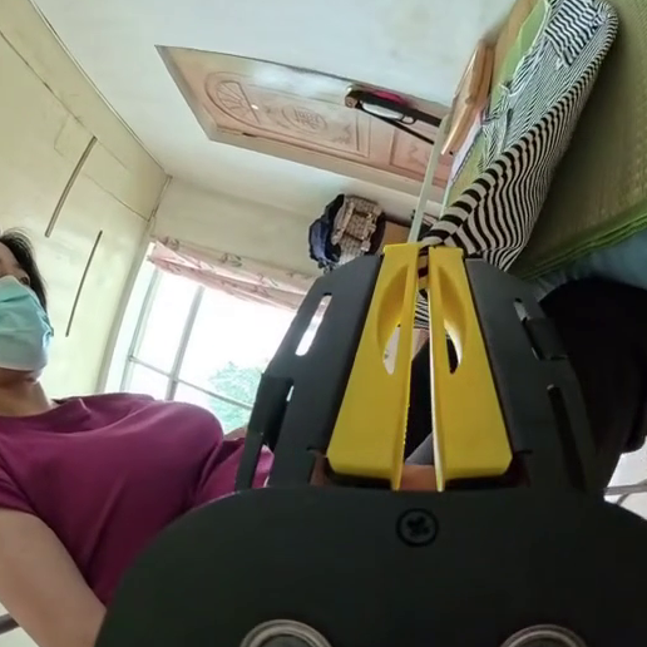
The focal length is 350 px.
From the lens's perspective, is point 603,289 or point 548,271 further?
point 548,271

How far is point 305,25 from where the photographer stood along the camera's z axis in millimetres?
1232

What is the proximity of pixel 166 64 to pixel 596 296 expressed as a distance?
261.0cm

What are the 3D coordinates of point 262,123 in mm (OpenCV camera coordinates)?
(-521, -1436, 2353)

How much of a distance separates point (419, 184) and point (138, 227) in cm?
325.4

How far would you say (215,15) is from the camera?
1.308 m

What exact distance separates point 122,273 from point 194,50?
9.624ft

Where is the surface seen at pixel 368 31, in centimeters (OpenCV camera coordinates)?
(11.8, -122.7, 115.7)

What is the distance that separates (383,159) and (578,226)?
7.584 feet

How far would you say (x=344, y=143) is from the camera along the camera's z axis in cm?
228.2

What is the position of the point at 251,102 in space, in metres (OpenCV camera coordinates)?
(-0.570, -1.449, 2.095)

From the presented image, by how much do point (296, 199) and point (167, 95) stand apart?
1.613 metres

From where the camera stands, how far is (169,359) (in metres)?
4.250

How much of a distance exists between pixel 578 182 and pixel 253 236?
376.6 centimetres

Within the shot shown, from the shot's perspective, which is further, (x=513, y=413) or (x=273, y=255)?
(x=273, y=255)

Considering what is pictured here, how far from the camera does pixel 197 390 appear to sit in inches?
164.10

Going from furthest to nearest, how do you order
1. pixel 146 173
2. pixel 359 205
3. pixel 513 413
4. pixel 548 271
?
pixel 146 173
pixel 359 205
pixel 548 271
pixel 513 413

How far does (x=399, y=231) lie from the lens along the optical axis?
2.957 metres

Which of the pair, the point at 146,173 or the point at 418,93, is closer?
the point at 418,93

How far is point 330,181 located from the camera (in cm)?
278.0

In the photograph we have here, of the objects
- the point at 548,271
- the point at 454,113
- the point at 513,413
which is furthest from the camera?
the point at 454,113

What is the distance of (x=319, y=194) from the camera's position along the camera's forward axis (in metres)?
3.138

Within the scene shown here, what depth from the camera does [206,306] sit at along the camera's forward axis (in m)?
4.151
